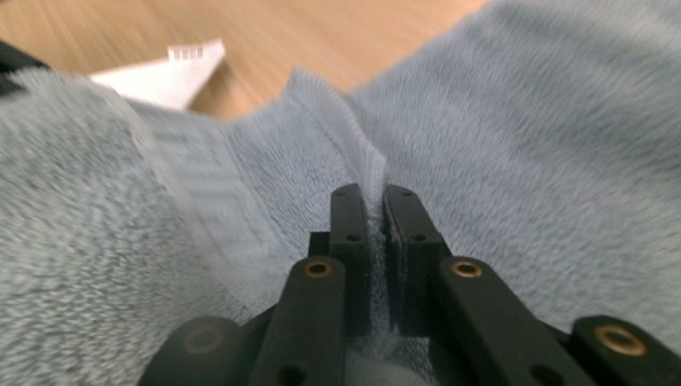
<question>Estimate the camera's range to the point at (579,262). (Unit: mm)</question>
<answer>That's 111 millimeters.</answer>
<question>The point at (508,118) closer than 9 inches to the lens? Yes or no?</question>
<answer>yes</answer>
